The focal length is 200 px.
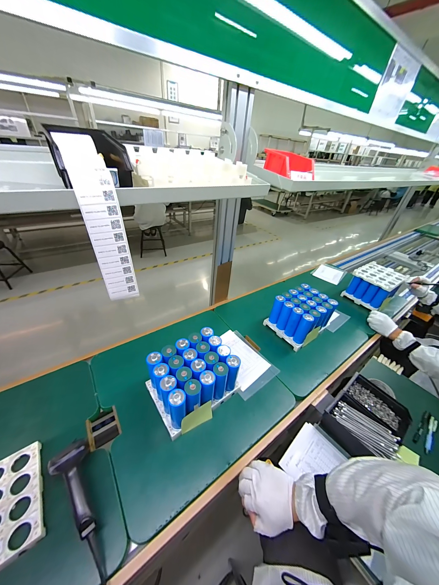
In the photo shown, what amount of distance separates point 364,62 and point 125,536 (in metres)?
2.376

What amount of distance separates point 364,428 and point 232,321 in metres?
0.535

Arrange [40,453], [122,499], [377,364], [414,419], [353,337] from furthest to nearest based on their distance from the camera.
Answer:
[353,337] > [377,364] > [414,419] > [40,453] > [122,499]

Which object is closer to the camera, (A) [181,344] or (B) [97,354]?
(A) [181,344]

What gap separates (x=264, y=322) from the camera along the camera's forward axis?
0.878 m

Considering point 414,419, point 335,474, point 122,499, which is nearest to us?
point 335,474

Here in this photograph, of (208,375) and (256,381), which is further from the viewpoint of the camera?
(256,381)

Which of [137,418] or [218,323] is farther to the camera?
[218,323]

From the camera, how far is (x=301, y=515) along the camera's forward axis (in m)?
0.381

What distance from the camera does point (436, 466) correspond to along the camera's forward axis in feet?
1.688

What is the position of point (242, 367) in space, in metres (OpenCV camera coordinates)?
(0.081, 0.264, 0.704)

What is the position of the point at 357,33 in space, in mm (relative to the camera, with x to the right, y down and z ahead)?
(822, -1543, 1199)

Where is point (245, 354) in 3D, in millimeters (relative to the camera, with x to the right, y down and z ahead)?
(98, 231, 753)

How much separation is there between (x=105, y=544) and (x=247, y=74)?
3.568ft

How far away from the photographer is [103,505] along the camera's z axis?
0.412 metres

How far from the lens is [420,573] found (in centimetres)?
21.8

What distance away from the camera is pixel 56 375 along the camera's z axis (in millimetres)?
617

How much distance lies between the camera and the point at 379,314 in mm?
905

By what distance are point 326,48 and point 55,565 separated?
220.3 cm

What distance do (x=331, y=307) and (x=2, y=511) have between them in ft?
3.266

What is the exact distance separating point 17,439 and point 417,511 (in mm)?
767

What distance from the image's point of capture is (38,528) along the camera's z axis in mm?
370

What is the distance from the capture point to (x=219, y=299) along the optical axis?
0.962 meters
